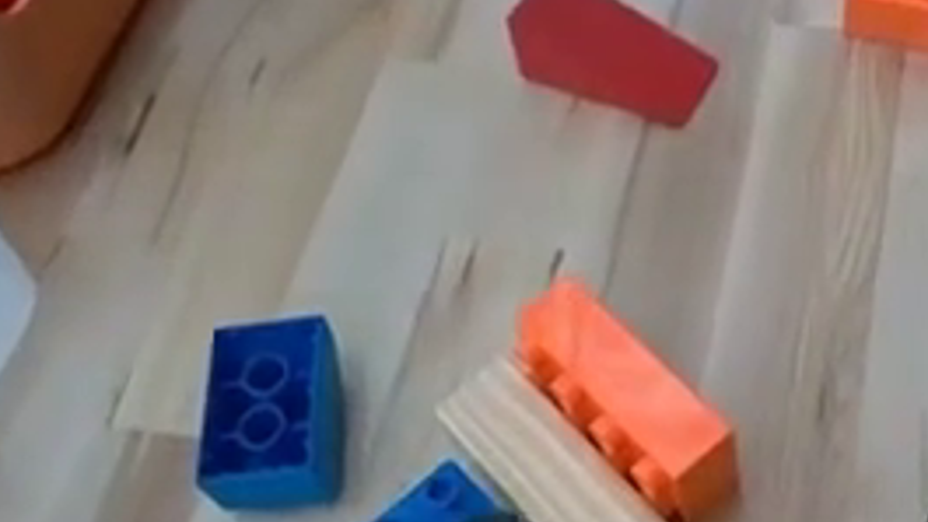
Query: Is the orange studded block at (593, 366) less wide than 4.4 centimeters? Answer yes or no.
Result: yes
Query: Does the blue block at (267, 467) have a width above 7 centimeters? Answer yes or no.
Result: no
Query: The red block at (593, 47) narrower than 6 centimeters? Answer yes or no.
Result: yes
Query: Seen from the wrist camera, is moving the blue block at (267, 467) toward the red block at (593, 47) a move to the right or to the left?
Result: right
Query: If someone slid the red block at (593, 47) over to the blue block at (267, 467), would it travel up or down in the frame?
Result: down
